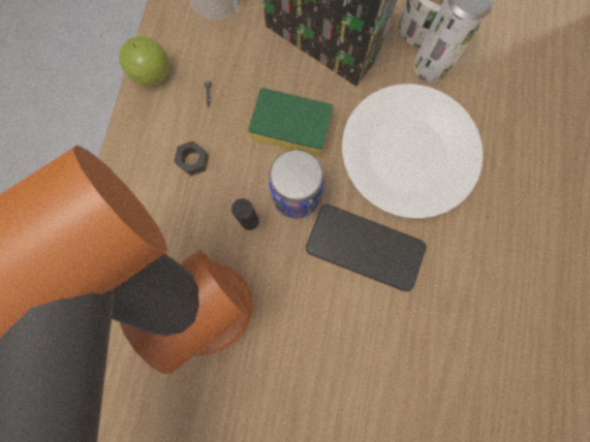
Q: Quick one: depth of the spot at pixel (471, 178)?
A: 489 millimetres
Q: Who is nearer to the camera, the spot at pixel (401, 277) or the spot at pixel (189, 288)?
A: the spot at pixel (189, 288)
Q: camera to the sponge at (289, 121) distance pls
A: 496 millimetres
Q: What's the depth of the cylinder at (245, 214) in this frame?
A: 426 millimetres
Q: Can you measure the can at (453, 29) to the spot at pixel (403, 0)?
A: 177 millimetres
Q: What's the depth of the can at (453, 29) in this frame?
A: 433 millimetres
